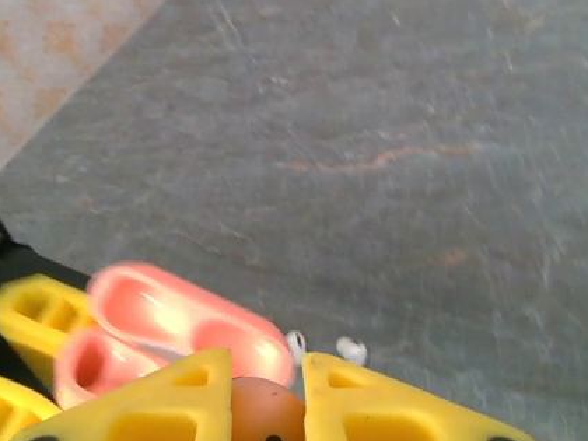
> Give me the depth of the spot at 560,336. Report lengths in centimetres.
~35.0 centimetres
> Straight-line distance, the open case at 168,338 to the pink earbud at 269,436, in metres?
~0.073 metres
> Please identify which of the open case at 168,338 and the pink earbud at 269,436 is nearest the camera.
the pink earbud
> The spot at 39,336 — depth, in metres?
~0.167 metres
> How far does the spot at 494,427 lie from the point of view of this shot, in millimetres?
~70 millimetres
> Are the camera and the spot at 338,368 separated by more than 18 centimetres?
no
